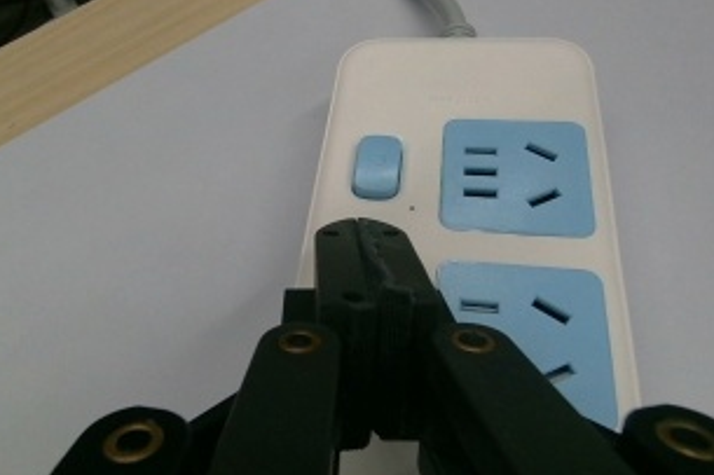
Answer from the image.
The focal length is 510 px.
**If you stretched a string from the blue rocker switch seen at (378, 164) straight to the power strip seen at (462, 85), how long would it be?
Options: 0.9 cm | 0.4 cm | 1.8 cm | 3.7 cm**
3.7 cm

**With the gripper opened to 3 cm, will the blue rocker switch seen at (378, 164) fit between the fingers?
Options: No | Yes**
Yes

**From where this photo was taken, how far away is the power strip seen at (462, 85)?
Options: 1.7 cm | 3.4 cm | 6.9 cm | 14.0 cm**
14.0 cm

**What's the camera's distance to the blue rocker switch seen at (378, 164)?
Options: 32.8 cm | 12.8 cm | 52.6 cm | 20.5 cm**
12.8 cm

